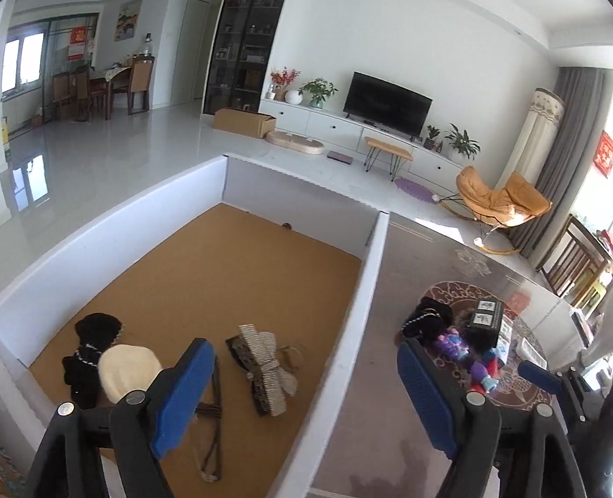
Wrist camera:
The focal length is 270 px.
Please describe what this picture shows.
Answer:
The picture shows a bright living room with a large open container holding several small accessories beside a dark, glossy table with more small items on it, with gripper fingers visible along the lower edge.
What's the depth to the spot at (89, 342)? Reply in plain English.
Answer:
Looking through the camera, the spot at (89, 342) is about 19.7 cm away.
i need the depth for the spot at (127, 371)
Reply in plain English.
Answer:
Relative to the camera, the spot at (127, 371) sits at a depth of 17.7 cm.
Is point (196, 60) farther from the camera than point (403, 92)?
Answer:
yes
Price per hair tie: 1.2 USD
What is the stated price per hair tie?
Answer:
1.2 USD
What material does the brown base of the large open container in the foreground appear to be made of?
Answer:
It appears to be made of cardboard.
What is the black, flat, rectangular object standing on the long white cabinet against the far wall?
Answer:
A television
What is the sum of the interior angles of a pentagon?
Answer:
The interior angles of a simple pentagon sum to 540 degrees.
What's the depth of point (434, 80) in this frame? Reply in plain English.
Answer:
The range from the camera to point (434, 80) is 227.2 cm.
